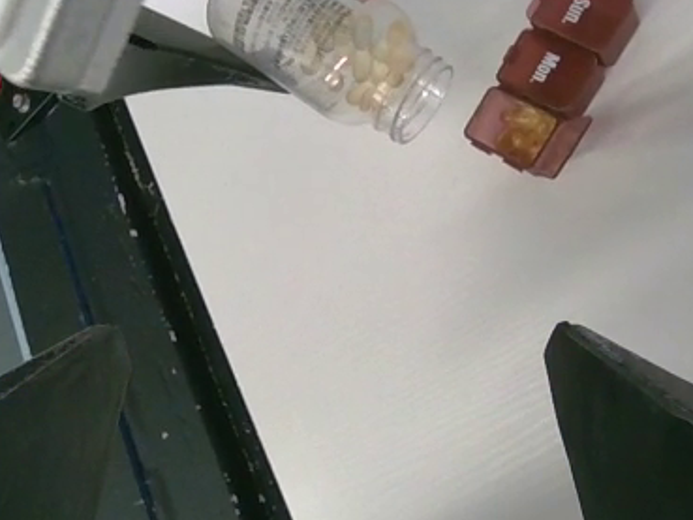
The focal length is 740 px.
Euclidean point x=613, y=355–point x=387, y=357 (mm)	250
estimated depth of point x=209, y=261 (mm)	439
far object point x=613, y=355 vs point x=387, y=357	point x=387, y=357
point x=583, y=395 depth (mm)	131
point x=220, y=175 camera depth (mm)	443
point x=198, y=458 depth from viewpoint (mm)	419
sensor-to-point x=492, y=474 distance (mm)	333
